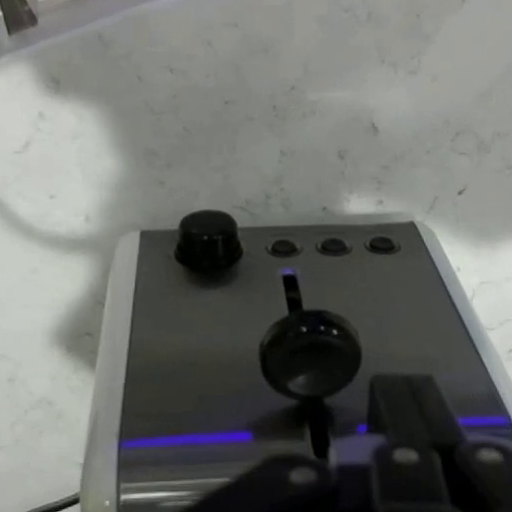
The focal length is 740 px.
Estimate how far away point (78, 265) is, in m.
0.373
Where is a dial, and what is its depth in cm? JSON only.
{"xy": [209, 240], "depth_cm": 30.3}
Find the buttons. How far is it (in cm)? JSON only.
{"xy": [334, 246], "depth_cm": 32.5}
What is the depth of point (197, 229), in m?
0.304
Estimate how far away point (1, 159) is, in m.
0.336
